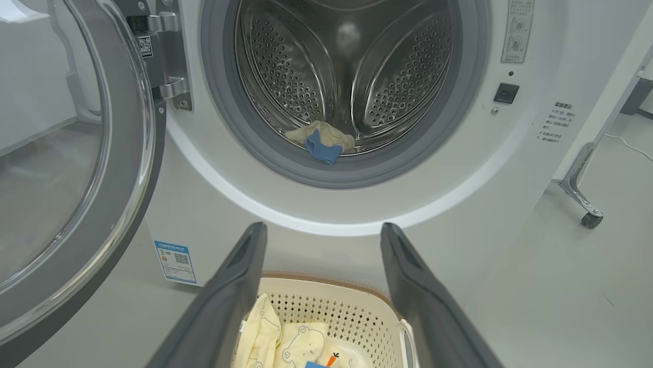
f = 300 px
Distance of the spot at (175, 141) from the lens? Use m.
Somewhere near 0.409 meters.
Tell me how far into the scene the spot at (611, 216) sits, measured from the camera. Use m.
Estimated at 1.042 meters.
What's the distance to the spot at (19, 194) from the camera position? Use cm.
Looks like 23.5 centimeters.
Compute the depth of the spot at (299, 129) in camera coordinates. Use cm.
Somewhere near 46.1 centimeters.
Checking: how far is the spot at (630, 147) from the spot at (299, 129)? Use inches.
It comes to 84.6 inches.
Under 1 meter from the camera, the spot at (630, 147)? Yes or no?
no
